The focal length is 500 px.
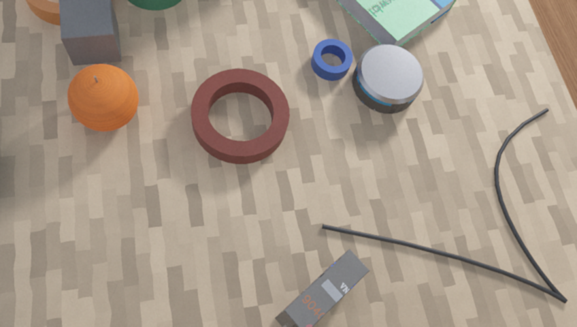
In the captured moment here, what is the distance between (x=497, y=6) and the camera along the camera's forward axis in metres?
0.718

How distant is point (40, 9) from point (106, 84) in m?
0.162

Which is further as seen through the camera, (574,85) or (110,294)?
(574,85)

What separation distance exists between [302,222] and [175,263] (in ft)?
0.474

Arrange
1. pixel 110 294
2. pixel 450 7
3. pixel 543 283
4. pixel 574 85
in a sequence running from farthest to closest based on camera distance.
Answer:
pixel 574 85 > pixel 450 7 > pixel 543 283 > pixel 110 294

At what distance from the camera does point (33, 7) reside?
0.592 m

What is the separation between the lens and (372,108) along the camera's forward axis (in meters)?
0.616

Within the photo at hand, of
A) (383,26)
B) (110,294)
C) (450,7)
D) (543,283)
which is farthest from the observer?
(450,7)

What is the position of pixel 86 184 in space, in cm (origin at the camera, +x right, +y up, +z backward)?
(-21.9, -2.3, -53.9)

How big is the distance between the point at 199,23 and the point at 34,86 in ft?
0.689

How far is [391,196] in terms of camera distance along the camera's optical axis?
58.3 centimetres

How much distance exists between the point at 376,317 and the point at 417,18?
38.0 cm

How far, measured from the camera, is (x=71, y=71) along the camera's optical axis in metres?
0.587

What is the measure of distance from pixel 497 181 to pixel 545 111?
0.133 m

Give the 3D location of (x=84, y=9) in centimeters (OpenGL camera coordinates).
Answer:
(-22.8, 17.2, -55.7)

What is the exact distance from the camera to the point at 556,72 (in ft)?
2.253

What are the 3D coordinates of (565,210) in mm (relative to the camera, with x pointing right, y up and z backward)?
(338, -58, -607)

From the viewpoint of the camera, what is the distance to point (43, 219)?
51.9 centimetres

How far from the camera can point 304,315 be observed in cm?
44.3

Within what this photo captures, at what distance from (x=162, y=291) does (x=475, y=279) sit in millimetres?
344

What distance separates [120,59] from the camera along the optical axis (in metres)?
0.596

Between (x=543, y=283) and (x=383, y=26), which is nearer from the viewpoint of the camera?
(x=543, y=283)
